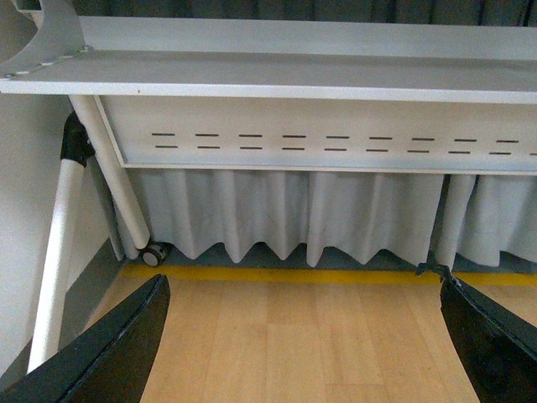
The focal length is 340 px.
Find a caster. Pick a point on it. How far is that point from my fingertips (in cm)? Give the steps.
Where the fingertips would meet: pixel (297, 277), depth ≈ 10.2 cm
Caster: pixel (155, 252), depth ≈ 88.8 cm
Ahead = object depth − fingertip depth = 88.8 − 10.2 = 78.6 cm
Right of the fingertips ≈ -30.8 cm
Down from the fingertips ≈ 10.1 cm
Distance = √(ahead² + right² + down²) = √(78.6² + (-30.8)² + 10.1²) = 85.0 cm
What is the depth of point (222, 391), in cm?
64.6
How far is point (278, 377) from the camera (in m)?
0.68
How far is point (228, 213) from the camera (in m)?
0.85
